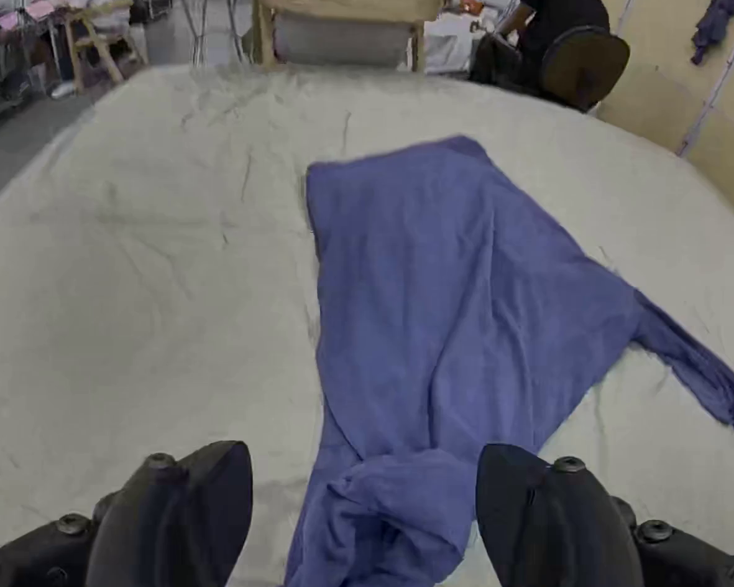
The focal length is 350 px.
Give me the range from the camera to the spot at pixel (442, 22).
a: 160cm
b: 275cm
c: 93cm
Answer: a
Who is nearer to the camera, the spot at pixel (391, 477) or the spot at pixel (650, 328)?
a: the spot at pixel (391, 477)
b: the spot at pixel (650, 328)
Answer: a
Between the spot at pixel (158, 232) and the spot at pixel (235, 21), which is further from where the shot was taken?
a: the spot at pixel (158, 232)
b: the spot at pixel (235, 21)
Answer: b
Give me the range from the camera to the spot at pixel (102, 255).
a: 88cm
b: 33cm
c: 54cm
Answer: b
